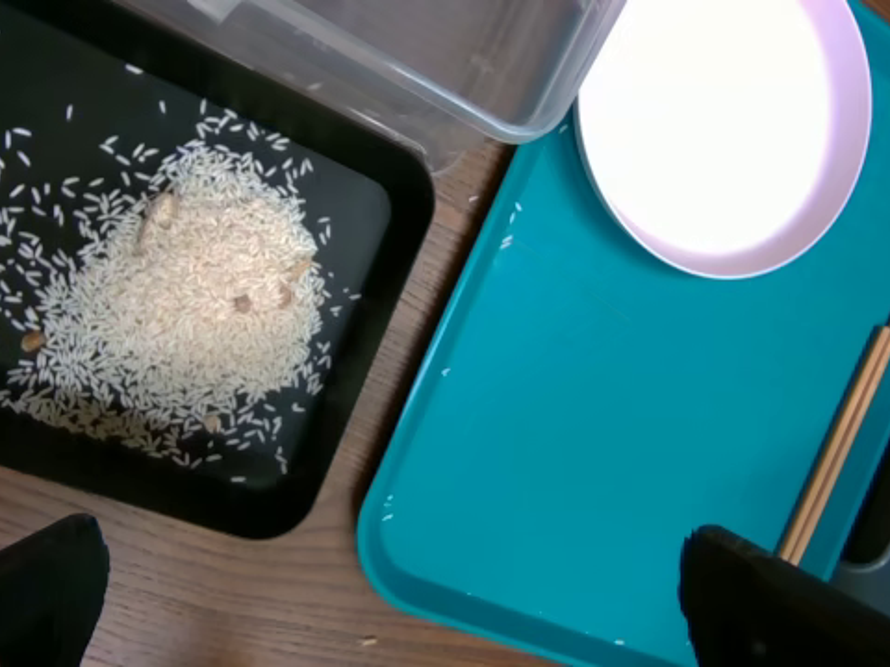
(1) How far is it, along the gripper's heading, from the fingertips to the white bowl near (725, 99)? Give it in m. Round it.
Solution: 0.30 m
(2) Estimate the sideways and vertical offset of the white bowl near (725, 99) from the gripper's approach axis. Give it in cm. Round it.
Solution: right 19 cm / up 4 cm
